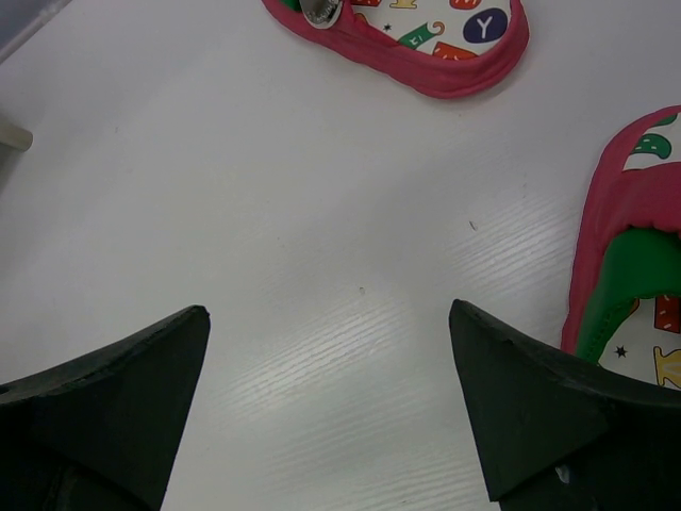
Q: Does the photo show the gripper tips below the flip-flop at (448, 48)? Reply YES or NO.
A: YES.
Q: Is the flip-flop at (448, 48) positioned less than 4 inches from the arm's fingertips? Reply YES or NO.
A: NO.
